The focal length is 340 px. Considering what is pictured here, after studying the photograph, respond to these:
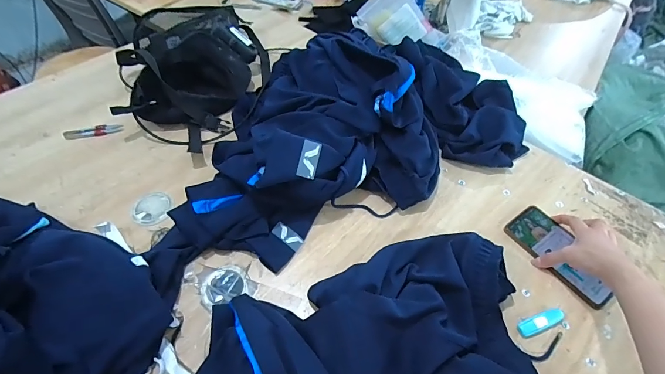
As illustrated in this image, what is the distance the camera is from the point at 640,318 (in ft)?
1.18

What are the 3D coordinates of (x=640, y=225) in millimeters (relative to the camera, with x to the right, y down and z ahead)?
(516, 65, 576)

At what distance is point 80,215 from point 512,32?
1.19m

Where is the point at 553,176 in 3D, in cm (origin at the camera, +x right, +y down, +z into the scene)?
(41.1, -2.0, 64.0)

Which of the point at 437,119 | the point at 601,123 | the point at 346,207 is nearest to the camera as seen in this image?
the point at 346,207

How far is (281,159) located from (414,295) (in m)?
0.26

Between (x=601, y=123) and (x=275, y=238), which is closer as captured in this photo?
(x=275, y=238)

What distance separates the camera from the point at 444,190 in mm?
613

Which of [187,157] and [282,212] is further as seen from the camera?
[187,157]

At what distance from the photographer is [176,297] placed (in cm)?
47.9

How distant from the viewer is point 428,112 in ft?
2.22

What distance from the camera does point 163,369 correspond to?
1.376 ft

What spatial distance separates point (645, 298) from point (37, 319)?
0.66m

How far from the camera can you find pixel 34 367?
34.1 centimetres

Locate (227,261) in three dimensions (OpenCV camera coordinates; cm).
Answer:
(-15.9, 11.2, 52.0)

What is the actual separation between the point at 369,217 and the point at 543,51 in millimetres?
836

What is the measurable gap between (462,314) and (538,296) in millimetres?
145

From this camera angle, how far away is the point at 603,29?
3.592 feet

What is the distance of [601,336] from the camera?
18.38 inches

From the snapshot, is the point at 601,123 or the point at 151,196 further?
the point at 601,123

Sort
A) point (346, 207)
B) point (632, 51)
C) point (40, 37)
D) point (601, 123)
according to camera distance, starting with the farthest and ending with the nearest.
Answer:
point (632, 51), point (40, 37), point (601, 123), point (346, 207)

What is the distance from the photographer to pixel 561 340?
1.514 ft

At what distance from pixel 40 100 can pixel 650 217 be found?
1166 mm
